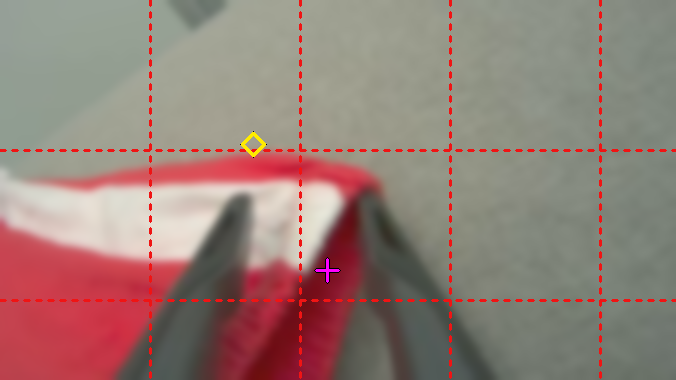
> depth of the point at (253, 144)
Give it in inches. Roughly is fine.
7 inches
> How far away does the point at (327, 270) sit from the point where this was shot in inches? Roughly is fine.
5 inches
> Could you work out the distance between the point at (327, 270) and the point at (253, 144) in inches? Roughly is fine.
3 inches
